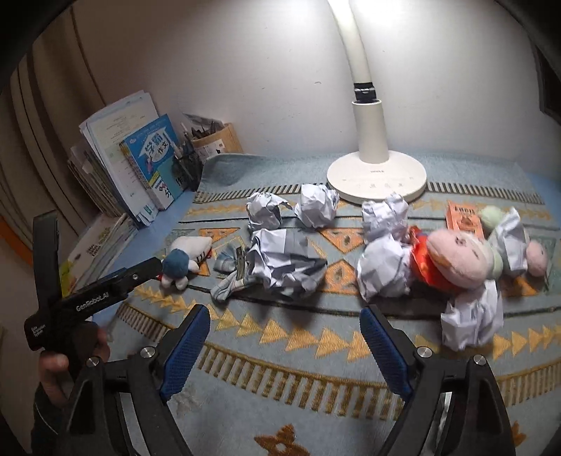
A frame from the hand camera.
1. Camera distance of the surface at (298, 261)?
Approximately 18.7 centimeters.
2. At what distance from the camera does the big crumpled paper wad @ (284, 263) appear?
18.6 centimeters or so.
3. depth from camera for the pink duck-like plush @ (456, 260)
About 10.2 centimeters from the camera.
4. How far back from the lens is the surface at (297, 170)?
Its depth is about 37.7 centimeters.
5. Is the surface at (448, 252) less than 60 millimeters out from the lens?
No
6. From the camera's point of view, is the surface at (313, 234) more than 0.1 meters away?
Yes
